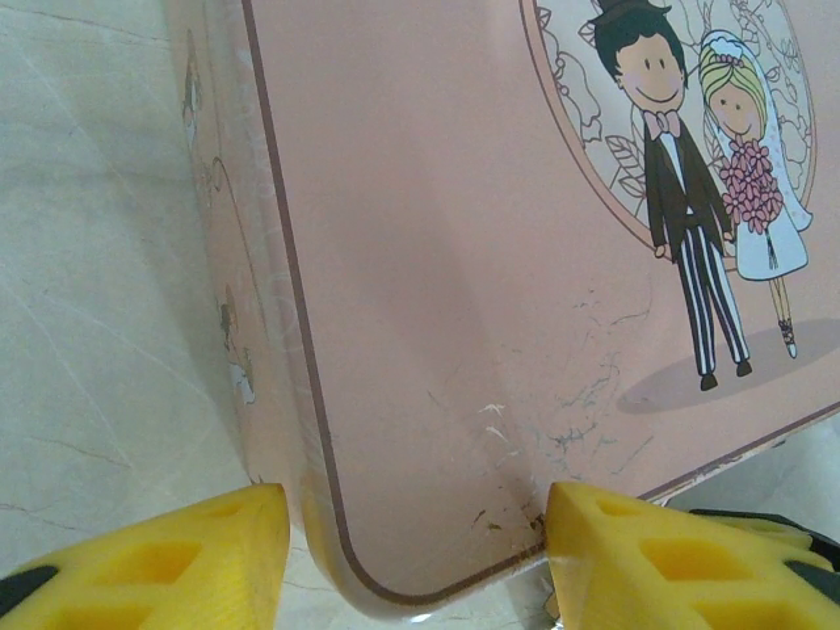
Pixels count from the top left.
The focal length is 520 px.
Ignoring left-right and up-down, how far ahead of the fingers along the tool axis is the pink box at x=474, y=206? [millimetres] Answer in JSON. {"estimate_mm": 27}
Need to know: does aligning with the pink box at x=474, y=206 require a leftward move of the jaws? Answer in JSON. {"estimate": false}
